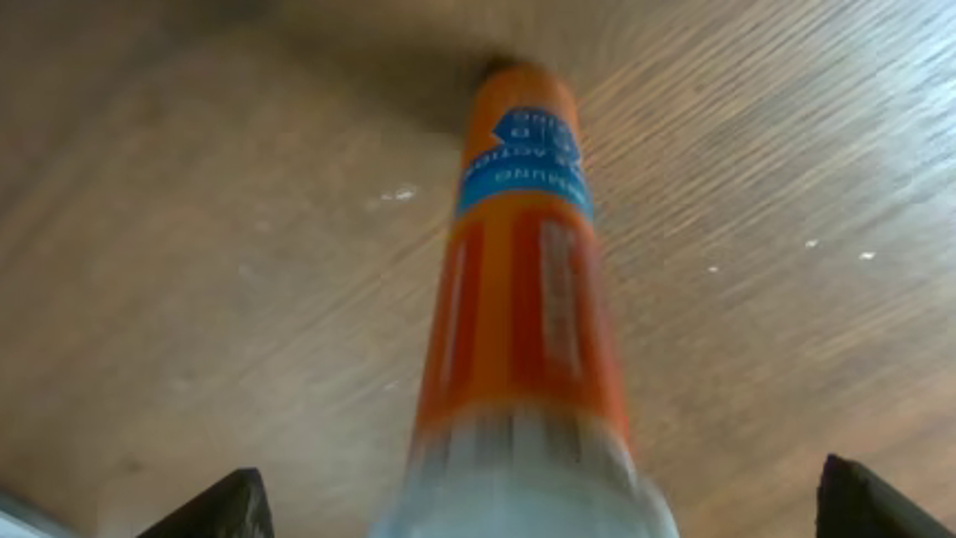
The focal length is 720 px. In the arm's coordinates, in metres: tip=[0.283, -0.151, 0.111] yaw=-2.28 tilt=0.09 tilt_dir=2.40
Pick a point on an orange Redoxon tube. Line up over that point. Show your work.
Orange Redoxon tube: at (518, 346)
Going straight down, the gripper lands at: (519, 160)
Offset right in the image ≈ 0.001 m
Offset up in the image ≈ 0.021 m (as if seen from straight overhead; perspective puts the point's pixel below the landing spot)
Image right, in the arm's axes = (cos(yaw), sin(yaw)) = (cos(-2.28), sin(-2.28)) = (-0.651, -0.759)
Image up, in the arm's axes = (-sin(yaw), cos(yaw)) = (0.759, -0.651)
Move = offset right × image right + offset up × image up = 0.001 × (-0.651, -0.759) + 0.021 × (0.759, -0.651) = (0.015, -0.014) m
Goal = tip + move = (0.283, -0.151) + (0.015, -0.014) = (0.298, -0.165) m
Distance to move = √(0.015² + (-0.014)²) = 0.021 m
Already lined up (within 0.02 m)? 0.021 ≥ 0.02, so no
